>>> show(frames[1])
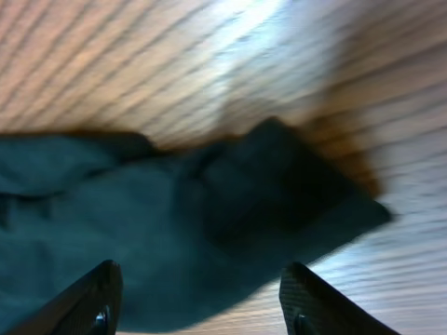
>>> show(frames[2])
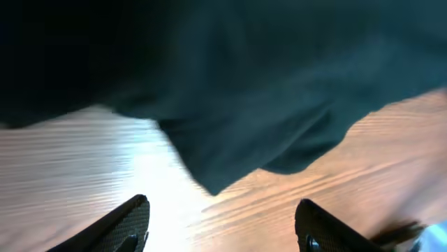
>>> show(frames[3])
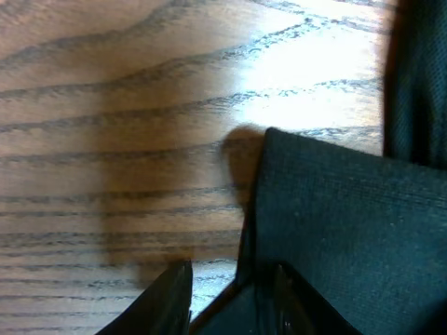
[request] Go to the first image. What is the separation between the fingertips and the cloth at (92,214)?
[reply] About 9.6cm
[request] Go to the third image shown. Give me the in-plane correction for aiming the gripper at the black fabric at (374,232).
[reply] Right: 4.4cm, up: 1.3cm
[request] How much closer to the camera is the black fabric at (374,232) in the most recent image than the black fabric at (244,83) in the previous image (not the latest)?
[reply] 7.2cm
